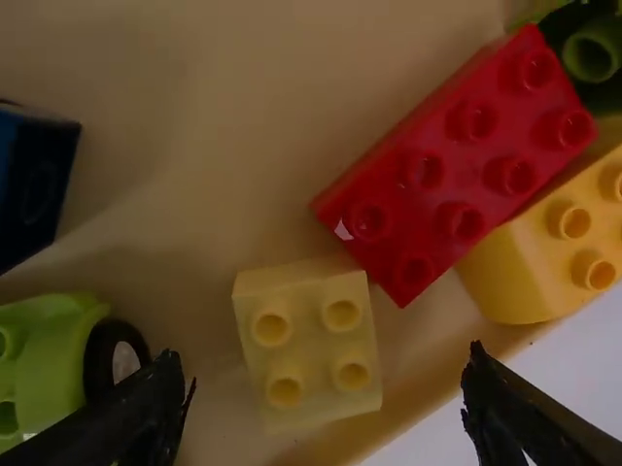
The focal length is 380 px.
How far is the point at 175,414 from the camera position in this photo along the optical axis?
9.0cm

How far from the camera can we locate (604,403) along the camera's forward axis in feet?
0.44

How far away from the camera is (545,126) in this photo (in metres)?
0.09

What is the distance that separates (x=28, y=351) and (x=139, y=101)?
64mm

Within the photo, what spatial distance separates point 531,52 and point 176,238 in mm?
97

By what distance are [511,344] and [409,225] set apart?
0.05 metres

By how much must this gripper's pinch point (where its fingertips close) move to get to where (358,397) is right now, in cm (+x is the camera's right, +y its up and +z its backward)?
(0.9, -0.6, 0.0)

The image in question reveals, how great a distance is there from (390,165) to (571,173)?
4.7 cm

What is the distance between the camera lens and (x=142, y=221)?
10.0cm

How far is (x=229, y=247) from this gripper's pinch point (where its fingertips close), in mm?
42

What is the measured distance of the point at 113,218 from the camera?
0.326 feet

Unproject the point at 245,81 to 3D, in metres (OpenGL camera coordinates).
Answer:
(-0.019, 0.040, -0.097)

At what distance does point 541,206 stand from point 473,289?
0.107 feet

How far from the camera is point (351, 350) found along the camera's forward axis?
0.09 metres

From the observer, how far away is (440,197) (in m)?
0.09

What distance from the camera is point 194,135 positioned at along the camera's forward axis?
0.321ft

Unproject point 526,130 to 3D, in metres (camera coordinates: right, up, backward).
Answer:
(0.048, 0.025, -0.087)

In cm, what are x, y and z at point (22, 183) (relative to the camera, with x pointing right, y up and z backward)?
(-5.8, 1.0, -7.4)

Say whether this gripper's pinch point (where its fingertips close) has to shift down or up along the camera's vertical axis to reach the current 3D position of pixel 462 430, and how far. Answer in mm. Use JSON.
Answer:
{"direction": "down", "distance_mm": 31}

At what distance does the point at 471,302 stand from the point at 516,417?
0.05 m

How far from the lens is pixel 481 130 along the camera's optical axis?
86 mm

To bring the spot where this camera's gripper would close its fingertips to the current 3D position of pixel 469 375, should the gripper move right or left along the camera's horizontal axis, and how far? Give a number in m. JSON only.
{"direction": "right", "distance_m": 0.037}
